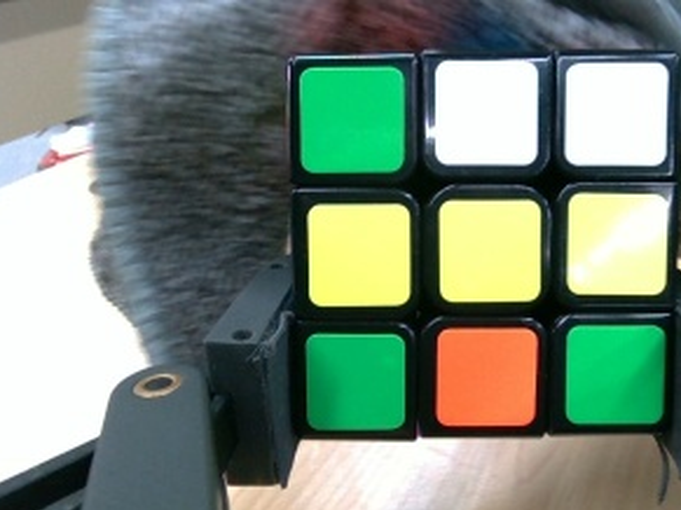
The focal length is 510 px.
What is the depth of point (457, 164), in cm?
8.3
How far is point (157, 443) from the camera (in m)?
0.061
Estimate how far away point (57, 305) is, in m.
0.297
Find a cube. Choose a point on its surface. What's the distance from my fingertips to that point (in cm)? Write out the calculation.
Where the fingertips would meet: at (459, 289), depth ≈ 11.2 cm
Cube: at (487, 90), depth ≈ 8.0 cm
Forward = object depth − fingertip depth = 8.0 − 11.2 = -3.2 cm
Right of the fingertips ≈ 0.2 cm
Down from the fingertips ≈ -3.2 cm
Total distance = √(forward² + right² + down²) = √((-3.2)² + 0.2² + (-3.2)²) = 4.5 cm
